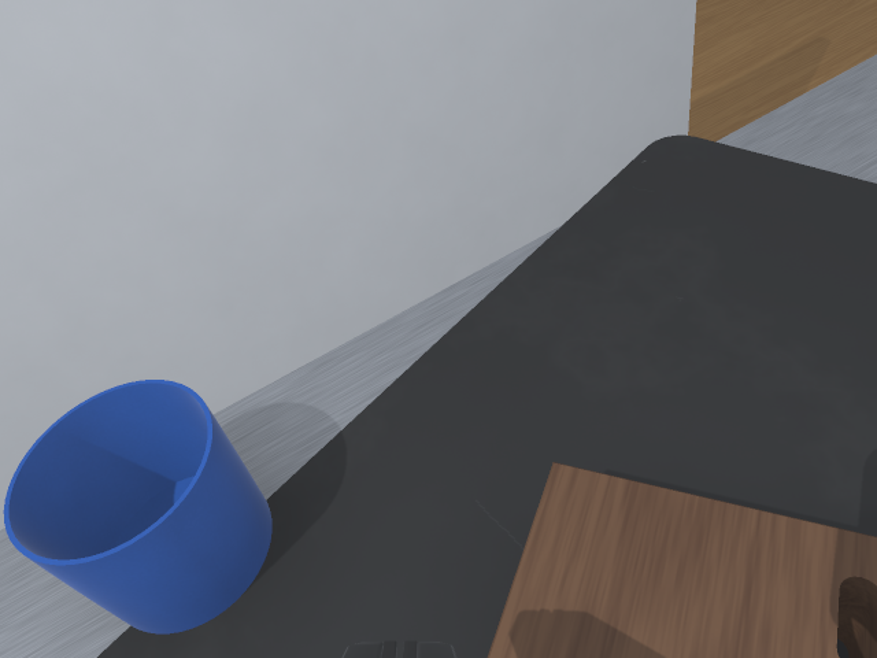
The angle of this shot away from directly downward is 45 degrees.
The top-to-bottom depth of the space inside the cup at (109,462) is 4.4 centimetres.
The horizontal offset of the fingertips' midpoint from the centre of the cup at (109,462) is 10.4 centimetres.
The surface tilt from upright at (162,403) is 2 degrees.
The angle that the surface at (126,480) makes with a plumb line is 2 degrees.
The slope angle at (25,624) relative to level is 0 degrees.
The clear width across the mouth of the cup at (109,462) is 5.1 centimetres.
